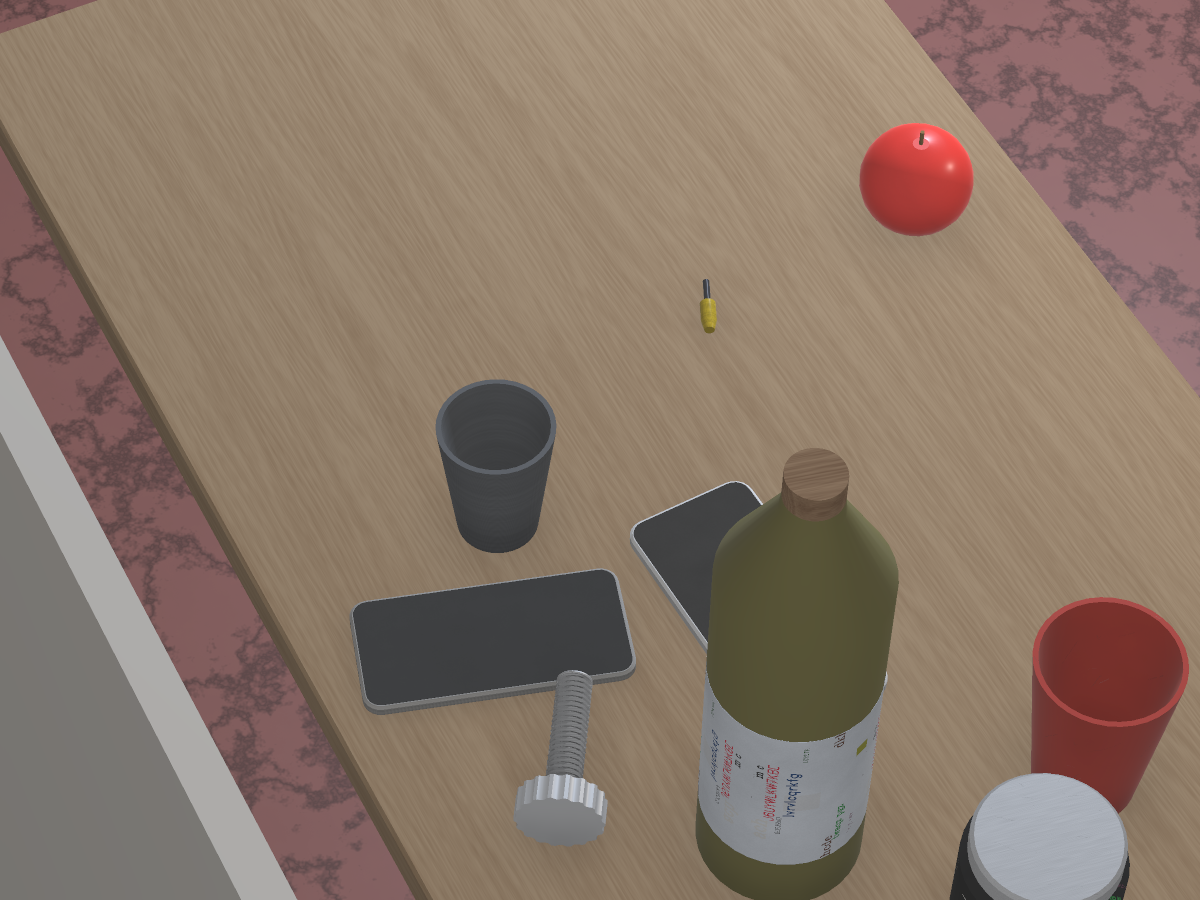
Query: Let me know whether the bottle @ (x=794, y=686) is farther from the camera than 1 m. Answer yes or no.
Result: Yes
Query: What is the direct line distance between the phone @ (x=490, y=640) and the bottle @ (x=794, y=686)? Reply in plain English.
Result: approx 0.29 m
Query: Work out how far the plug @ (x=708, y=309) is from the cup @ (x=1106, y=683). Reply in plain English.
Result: It comes to 0.35 m.
